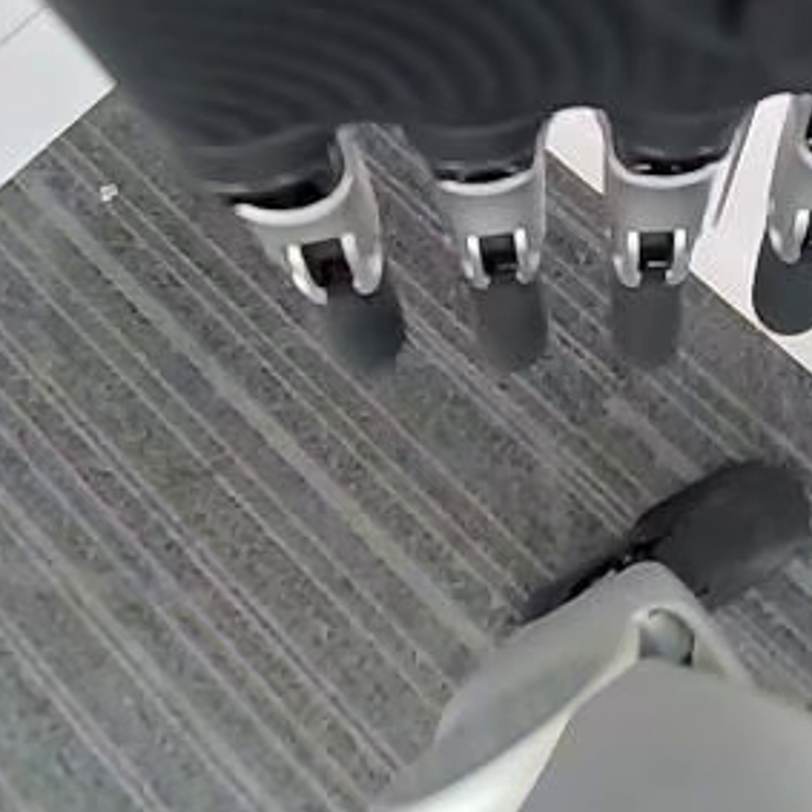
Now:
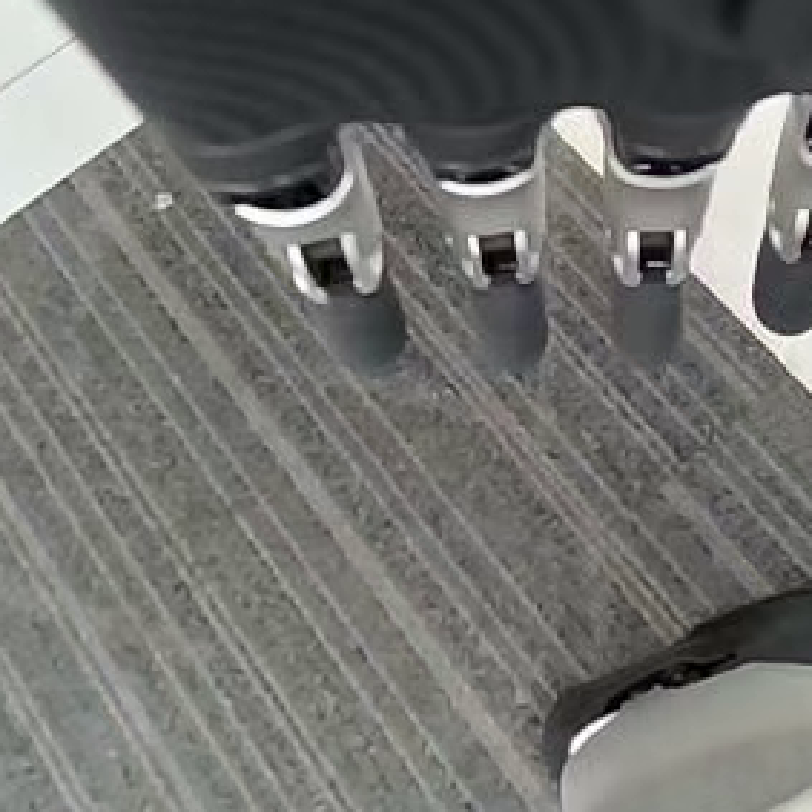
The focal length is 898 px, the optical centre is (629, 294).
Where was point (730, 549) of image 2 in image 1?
[670, 450]
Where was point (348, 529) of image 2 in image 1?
[321, 475]
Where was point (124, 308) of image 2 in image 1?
[83, 297]
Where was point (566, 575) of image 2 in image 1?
[526, 491]
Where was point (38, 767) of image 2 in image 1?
[61, 723]
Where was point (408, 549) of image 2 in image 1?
[380, 486]
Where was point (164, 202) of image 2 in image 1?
[109, 193]
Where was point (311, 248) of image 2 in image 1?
on the gripper
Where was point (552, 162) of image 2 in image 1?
hidden
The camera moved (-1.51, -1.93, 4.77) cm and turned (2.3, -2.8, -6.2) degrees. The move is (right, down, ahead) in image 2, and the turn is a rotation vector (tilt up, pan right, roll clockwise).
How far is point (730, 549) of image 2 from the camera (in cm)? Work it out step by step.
Match in image 1: (670, 450)
Lens distortion: small
Corrected for the turn = (670, 450) rotated by (-2.3, 2.8, 6.2) degrees = (695, 494)
Disparity in y = 494 − 549 = -55 px
Pixels from centre = 494 − 294 = 200 px
Depth = (focal length × move down − pixels from centre × move ahead) / disparity = (898 × (-1.93) − 200 × 4.77) / (-55) = (-1733.14 − 954) / (-55) = -2687.14 / (-55) = 48.9 cm
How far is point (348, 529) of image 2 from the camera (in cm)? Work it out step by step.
Match in image 1: (321, 475)
Lens distortion: small
Corrected for the turn = (321, 475) rotated by (-2.3, 2.8, 6.2) degrees = (348, 478)
Disparity in y = 478 − 529 = -51 px
Pixels from centre = 478 − 294 = 184 px
Depth = (focal length × move down − pixels from centre × move ahead) / disparity = (898 × (-1.93) − 184 × 4.77) / (-51) = (-1733.14 − 877.68) / (-51) = -2610.82 / (-51) = 51.2 cm
